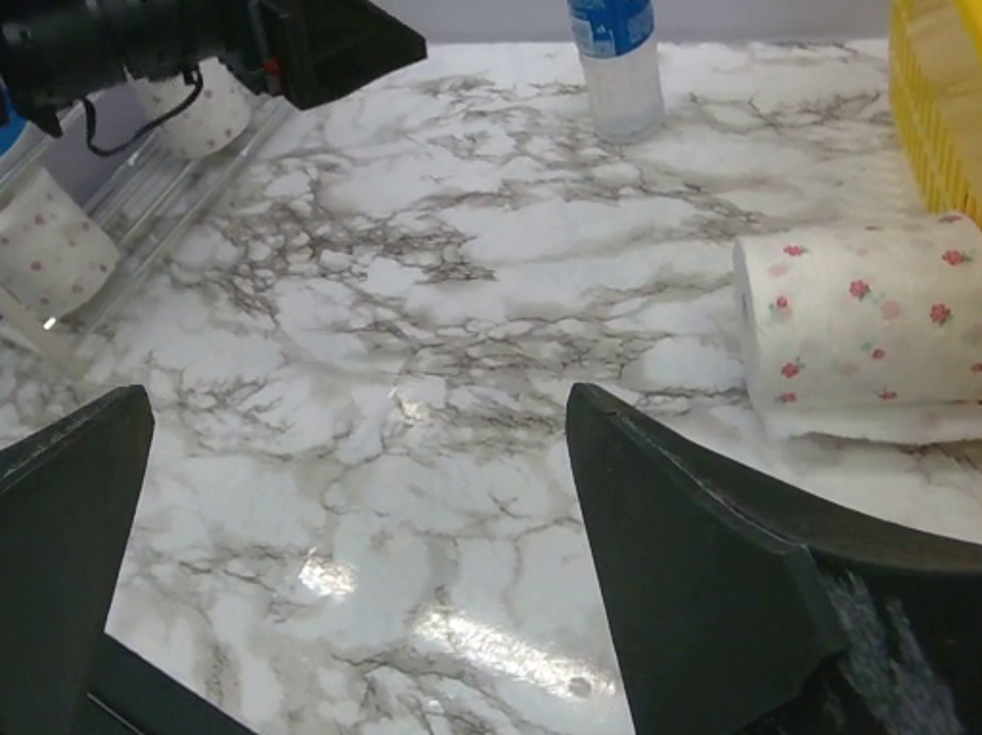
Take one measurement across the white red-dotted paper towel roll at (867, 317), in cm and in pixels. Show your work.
Physical size ≈ 12.1 cm
Edge pixels: (859, 226), (878, 438)
Apparent size = sqrt((878 - 859)^2 + (438 - 226)^2) = 213 px
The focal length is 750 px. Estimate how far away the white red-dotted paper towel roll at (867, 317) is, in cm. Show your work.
Distance = focal length * physical size / apparent size = 750 * 12.1 / 213 = 42.6 cm
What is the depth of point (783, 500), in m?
0.09
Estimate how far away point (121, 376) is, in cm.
71.9
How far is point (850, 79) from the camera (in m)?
0.64
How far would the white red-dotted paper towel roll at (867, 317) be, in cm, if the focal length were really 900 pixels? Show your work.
Distance = focal length * physical size / apparent size = 900 * 12.1 / 213 = 51.1 cm
